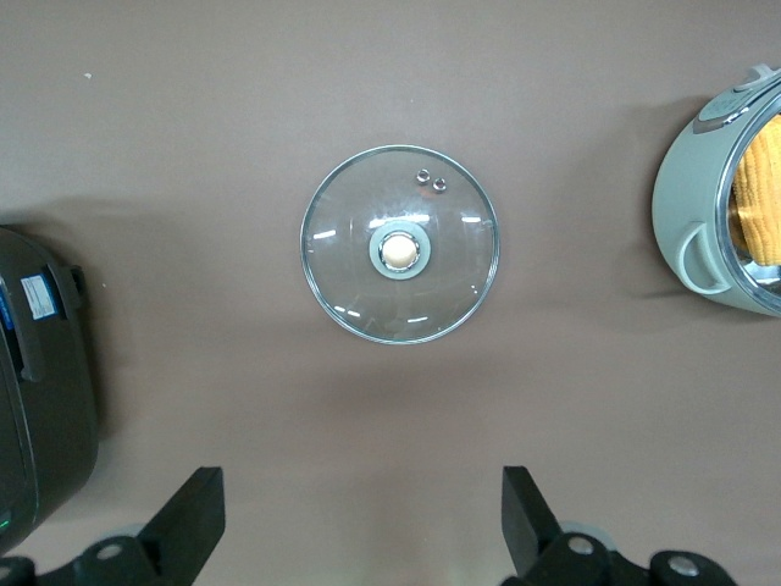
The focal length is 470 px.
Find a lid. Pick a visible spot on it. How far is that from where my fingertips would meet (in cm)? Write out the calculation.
Where the fingertips would meet: at (364, 477), depth ≈ 16.4 cm
Lid: at (399, 231), depth ≈ 53.6 cm
Ahead = object depth - fingertip depth = 53.6 - 16.4 = 37.2 cm
Right of the fingertips ≈ 1.6 cm
Down from the fingertips ≈ -13.8 cm
Straight-line distance = √(ahead² + right² + down²) = √(37.2² + 1.6² + (-13.8)²) = 39.7 cm
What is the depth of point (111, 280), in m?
0.582
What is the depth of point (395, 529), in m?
0.640
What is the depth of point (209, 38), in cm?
52.9
